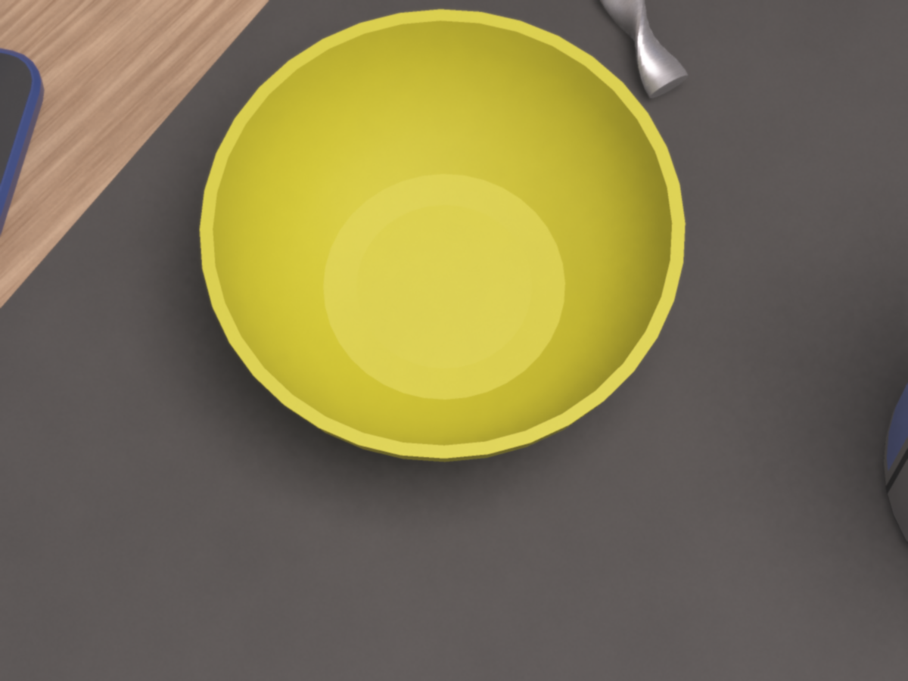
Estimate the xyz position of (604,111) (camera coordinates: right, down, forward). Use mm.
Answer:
(36, -55, 580)

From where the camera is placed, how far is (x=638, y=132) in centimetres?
57.1

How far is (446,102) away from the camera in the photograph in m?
0.598

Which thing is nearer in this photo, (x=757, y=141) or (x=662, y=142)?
(x=662, y=142)

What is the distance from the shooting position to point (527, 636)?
0.570m

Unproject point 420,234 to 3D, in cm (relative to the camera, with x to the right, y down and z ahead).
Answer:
(-0.8, -2.6, 60.1)

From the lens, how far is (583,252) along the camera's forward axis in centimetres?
59.4

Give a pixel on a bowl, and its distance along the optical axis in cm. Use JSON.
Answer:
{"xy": [442, 234], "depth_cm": 60.1}

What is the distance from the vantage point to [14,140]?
23.86 inches

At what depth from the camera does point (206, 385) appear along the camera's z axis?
0.592 m

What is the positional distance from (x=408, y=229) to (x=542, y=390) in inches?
2.21

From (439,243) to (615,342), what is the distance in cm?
5.6

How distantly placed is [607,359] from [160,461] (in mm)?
111

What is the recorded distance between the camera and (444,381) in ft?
1.927

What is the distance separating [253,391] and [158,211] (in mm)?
54

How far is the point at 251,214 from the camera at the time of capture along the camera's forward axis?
1.906ft

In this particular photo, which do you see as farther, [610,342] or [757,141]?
[757,141]
